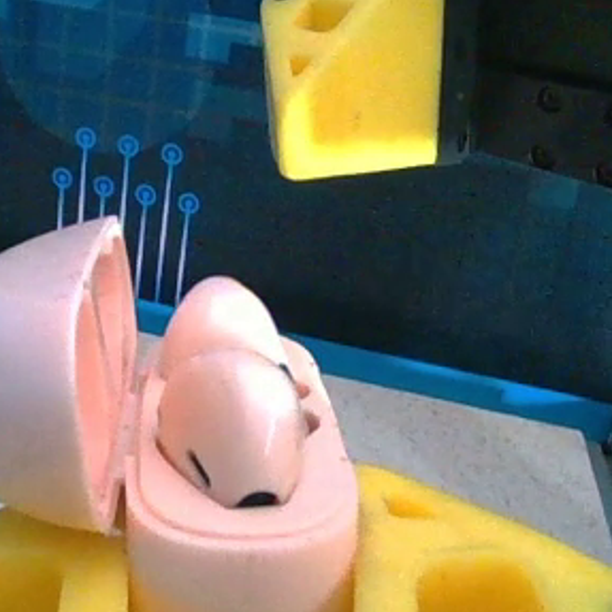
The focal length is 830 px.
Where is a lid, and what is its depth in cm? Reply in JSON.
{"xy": [37, 335], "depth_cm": 6.7}
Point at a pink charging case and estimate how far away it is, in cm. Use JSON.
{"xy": [41, 393], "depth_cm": 6.4}
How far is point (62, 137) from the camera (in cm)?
68.1
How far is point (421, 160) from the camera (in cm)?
19.1
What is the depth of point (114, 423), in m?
0.076
